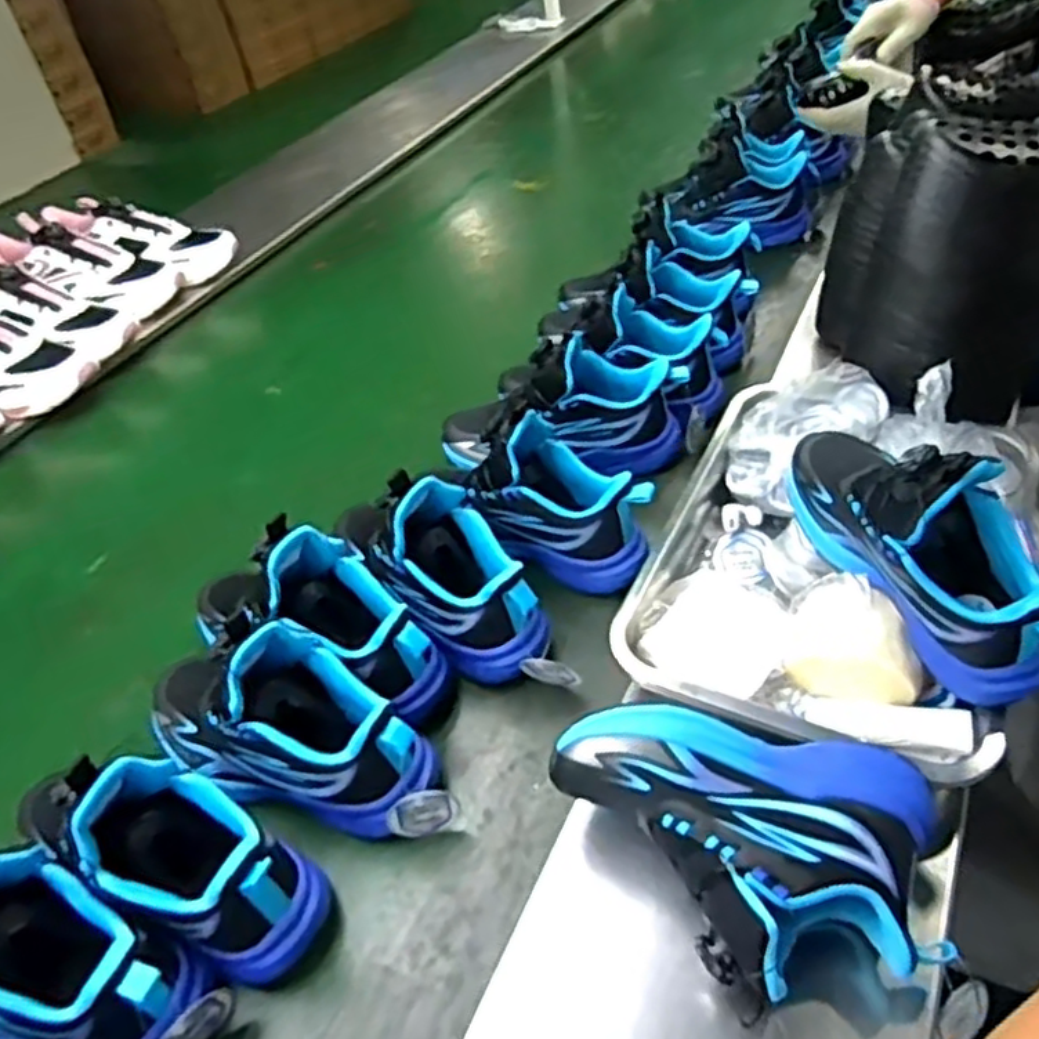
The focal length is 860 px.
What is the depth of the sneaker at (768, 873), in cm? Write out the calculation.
Opposite edges: (557, 789), (933, 789)
Actual size parallel to the image plane: about 21.8 cm
Size in pixels = 933 - 557 = 376 px
Distance from the camera = focal length * actual size / size in pixels = 860 * 21.8 / 376 = 49.9 cm
